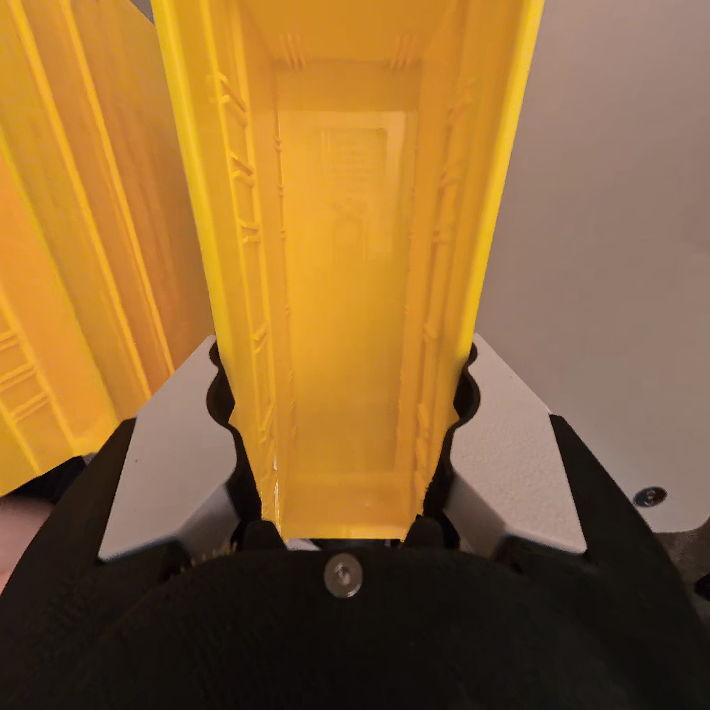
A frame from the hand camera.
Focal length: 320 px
Between the surface at (408,354) and the surface at (76,193), the one that comes first in depth is the surface at (76,193).
The distance of the surface at (89,337) from the surface at (106,8) is about 16 cm.
The depth at the surface at (106,8) is 15 cm.
The straight-line distance between the surface at (76,193) and the surface at (348,619) is 19 cm.
